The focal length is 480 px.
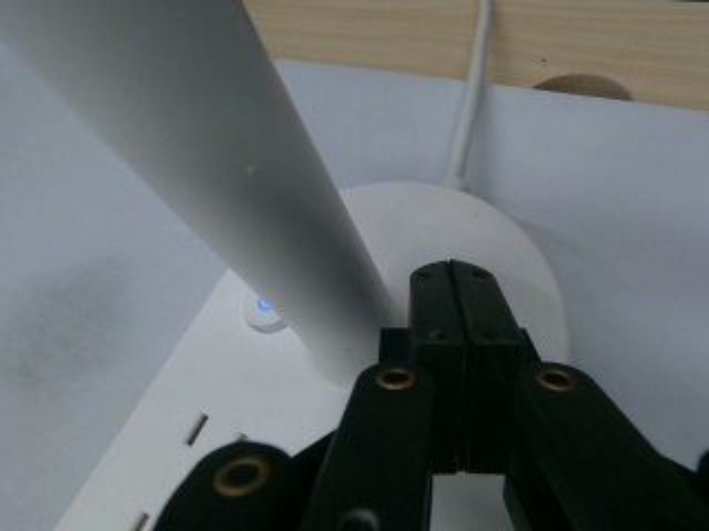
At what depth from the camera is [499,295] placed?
84mm

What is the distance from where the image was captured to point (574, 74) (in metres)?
0.20

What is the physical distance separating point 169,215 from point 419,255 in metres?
0.13

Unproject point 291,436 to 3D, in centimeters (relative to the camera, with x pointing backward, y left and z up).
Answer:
(-11.1, 1.4, -3.9)

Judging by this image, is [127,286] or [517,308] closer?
[517,308]

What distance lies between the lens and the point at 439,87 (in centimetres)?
19.6

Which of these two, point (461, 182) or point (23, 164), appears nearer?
point (461, 182)

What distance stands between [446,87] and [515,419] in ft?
0.53

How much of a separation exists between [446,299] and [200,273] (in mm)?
126

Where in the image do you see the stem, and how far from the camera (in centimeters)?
(207, 142), 5.5 centimeters

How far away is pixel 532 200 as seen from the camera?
15.7 centimetres

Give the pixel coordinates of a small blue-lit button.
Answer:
[260, 306]

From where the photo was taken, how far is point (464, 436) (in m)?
0.07

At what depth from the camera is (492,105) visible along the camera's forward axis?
183 mm

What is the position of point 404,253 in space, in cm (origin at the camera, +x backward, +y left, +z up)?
(-12.7, -1.4, 0.3)

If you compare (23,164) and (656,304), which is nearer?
(656,304)

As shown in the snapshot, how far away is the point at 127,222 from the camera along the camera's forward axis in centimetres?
21.4

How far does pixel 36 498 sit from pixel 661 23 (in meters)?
0.29

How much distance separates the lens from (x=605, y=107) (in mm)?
166
